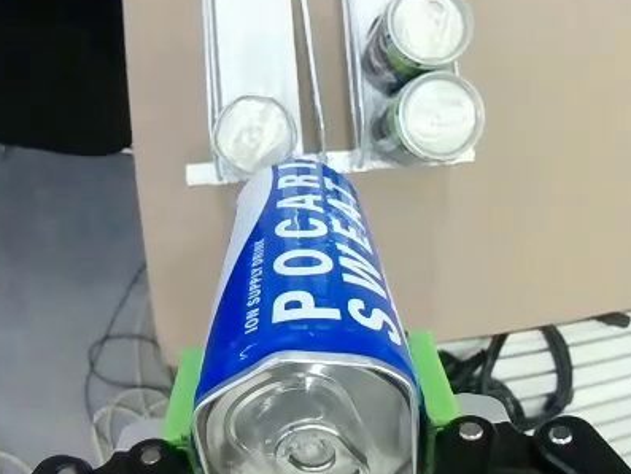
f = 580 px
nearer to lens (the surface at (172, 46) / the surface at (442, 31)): The surface at (442, 31)
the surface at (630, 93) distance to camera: 48.9 centimetres
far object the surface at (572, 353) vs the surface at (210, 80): The surface at (572, 353)
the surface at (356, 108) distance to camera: 47.8 centimetres
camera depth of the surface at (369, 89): 47.3 centimetres
